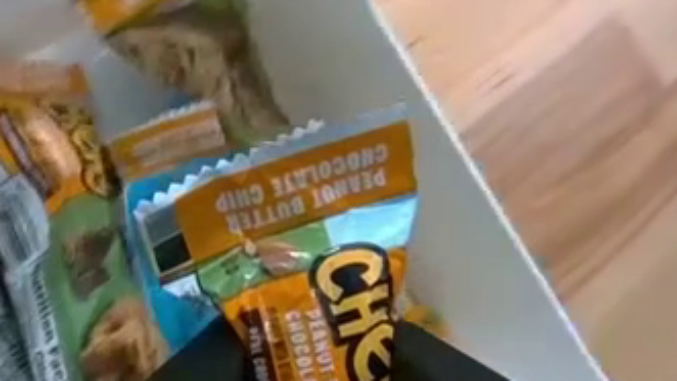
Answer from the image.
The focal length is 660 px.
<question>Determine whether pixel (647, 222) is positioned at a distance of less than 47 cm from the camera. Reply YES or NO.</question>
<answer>YES</answer>
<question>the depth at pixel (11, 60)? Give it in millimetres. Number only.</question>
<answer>153</answer>
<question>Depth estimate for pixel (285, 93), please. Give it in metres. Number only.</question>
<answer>0.178</answer>
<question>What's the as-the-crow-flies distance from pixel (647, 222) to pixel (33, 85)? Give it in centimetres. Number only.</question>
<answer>20.8</answer>
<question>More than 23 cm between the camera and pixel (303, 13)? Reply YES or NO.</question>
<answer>NO</answer>
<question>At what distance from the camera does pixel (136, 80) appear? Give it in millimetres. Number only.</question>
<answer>170</answer>
